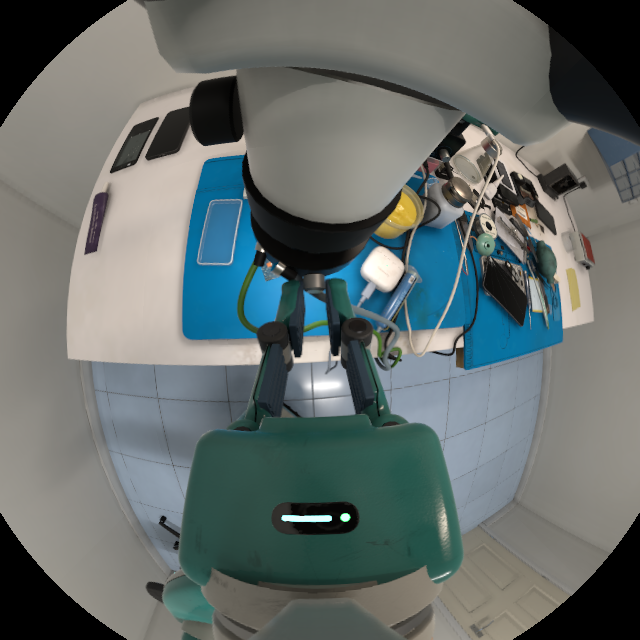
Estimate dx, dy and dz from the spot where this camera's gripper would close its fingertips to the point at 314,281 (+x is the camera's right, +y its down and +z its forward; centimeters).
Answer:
(0.0, -1.7, 0.1)

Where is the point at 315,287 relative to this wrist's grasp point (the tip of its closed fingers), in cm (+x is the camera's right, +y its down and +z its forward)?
(0.0, -1.3, 0.1)

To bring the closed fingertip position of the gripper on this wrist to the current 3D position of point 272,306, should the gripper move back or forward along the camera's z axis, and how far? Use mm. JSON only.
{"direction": "forward", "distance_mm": 132}

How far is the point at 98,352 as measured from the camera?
0.229m

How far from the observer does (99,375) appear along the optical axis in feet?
2.722

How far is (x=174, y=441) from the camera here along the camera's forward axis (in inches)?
34.97

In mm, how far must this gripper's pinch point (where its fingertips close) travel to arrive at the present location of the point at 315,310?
140

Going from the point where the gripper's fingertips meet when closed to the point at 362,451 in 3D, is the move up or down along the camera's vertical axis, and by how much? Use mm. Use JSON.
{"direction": "down", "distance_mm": 39}

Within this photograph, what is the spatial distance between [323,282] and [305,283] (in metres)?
0.011

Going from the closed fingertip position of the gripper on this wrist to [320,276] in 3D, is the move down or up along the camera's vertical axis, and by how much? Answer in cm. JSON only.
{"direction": "up", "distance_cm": 2.0}

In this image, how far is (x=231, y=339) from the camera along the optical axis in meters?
0.268

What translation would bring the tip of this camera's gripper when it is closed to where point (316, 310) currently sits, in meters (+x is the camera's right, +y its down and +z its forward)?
(-0.001, -0.005, 0.140)

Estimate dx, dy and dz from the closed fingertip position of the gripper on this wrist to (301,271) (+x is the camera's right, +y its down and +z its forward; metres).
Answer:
(-0.009, -0.023, 0.003)

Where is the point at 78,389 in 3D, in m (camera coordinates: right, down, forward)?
(-1.343, 0.387, 0.682)

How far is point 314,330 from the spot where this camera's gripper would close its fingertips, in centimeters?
13.9

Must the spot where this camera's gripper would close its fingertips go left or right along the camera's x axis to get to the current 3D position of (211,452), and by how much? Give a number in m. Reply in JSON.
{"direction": "left", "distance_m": 0.025}

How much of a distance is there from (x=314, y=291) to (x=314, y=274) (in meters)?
0.011

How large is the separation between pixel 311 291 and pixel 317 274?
1.2 cm

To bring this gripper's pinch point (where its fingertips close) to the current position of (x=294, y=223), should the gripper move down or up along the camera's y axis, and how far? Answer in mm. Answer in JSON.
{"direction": "up", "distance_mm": 32}

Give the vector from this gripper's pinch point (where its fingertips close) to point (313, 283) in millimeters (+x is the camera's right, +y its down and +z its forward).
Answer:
(-1, -15, 1)
